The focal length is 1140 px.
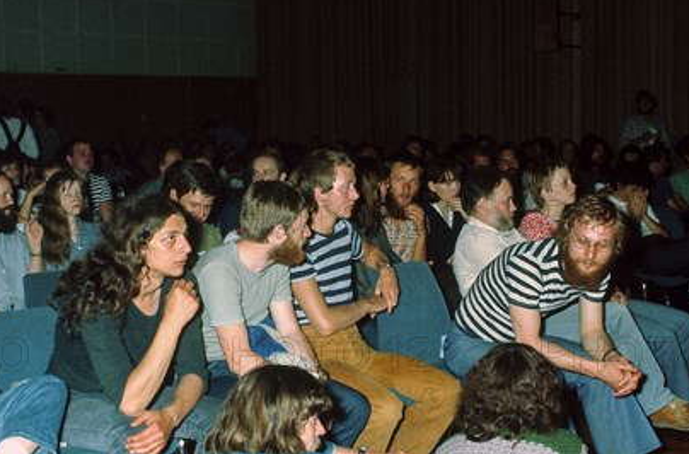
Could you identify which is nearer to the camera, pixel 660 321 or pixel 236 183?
pixel 660 321

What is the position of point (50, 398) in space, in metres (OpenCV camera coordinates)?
(-0.82, 0.48, 3.18)

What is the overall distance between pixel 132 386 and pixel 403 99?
10376 millimetres

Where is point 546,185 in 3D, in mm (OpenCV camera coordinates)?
(885, -183, 4979)

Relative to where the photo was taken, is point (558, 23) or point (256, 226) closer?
point (256, 226)

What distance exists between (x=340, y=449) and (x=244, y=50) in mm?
11664

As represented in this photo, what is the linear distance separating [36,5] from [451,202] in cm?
755

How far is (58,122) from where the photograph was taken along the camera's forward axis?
12.3 metres

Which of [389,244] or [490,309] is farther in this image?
[389,244]

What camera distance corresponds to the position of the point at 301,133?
1455 cm

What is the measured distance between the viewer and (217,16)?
1375 cm

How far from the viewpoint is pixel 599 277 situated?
3718 mm

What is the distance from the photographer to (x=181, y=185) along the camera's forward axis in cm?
478

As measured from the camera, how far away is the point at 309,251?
410cm

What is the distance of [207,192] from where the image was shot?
478cm

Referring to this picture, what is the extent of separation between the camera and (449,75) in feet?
42.1

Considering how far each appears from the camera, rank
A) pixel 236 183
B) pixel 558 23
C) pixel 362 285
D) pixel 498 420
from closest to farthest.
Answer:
pixel 498 420 < pixel 362 285 < pixel 236 183 < pixel 558 23

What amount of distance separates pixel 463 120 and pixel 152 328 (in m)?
9.65

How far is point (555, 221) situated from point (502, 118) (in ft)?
24.9

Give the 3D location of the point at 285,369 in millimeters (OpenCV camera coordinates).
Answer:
(-138, 333, 2659)

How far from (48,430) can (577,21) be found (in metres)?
9.57

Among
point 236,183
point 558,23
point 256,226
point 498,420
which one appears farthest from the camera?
point 558,23

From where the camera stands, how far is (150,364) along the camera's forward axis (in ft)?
10.7
